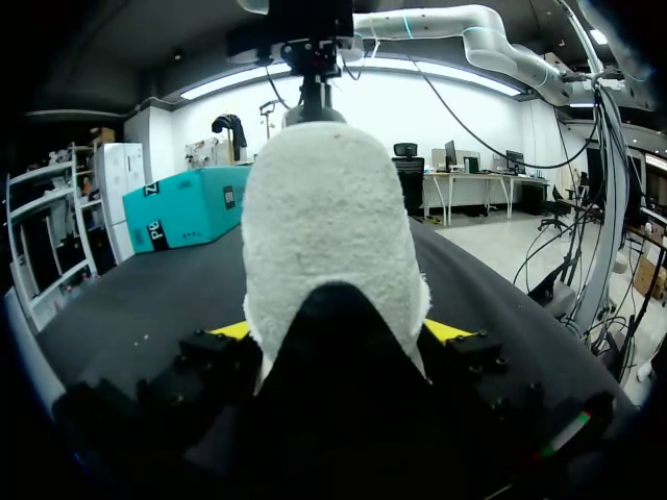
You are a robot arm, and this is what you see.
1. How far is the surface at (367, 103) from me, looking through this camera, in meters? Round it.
The camera is 2.76 m from the surface at (367, 103).
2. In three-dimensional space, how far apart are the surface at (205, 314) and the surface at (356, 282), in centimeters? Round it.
~18 cm
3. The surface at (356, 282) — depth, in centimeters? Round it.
Approximately 6 cm.
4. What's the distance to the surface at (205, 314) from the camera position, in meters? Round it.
0.17 m, roughly.
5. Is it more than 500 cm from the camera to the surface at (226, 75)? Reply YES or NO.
NO
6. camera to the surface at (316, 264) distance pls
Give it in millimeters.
Depth: 63 mm.
